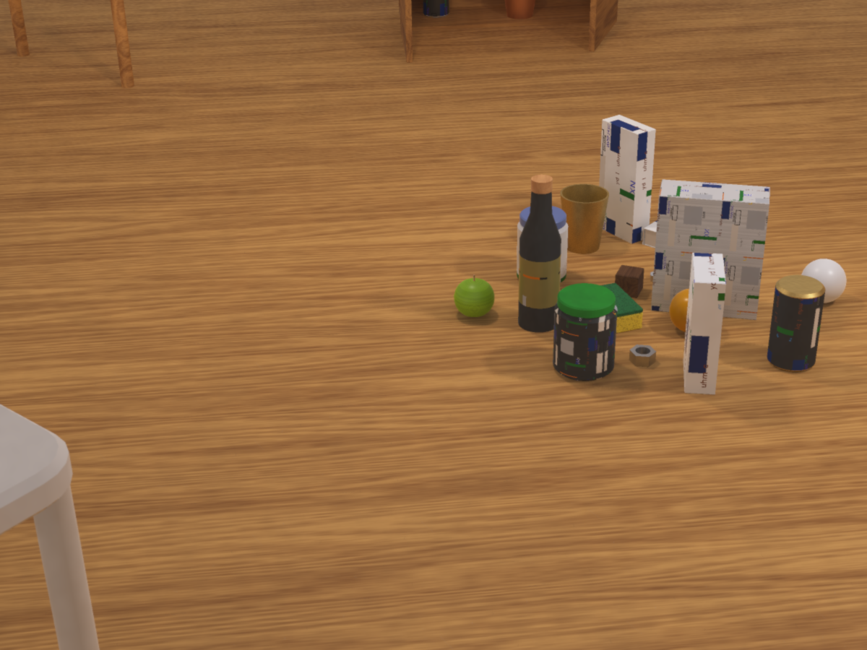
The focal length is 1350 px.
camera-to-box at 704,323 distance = 1.78 metres.
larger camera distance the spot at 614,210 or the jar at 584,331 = The spot at 614,210.
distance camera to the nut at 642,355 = 1.89 metres.
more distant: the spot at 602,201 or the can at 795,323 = The spot at 602,201.
